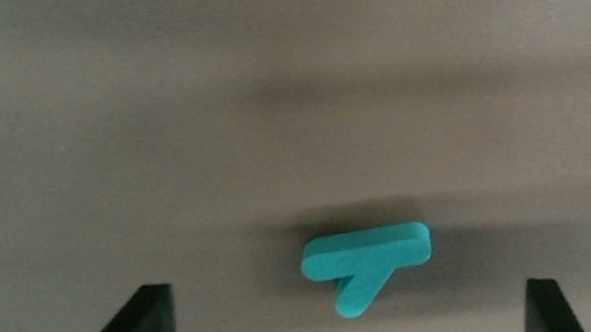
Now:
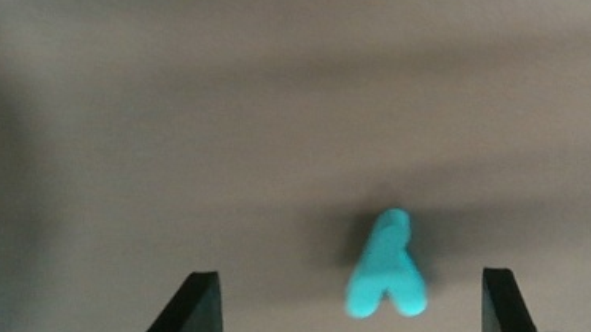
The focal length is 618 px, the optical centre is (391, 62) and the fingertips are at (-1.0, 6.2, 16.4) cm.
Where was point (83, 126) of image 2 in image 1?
[18, 143]
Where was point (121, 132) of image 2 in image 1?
[62, 150]
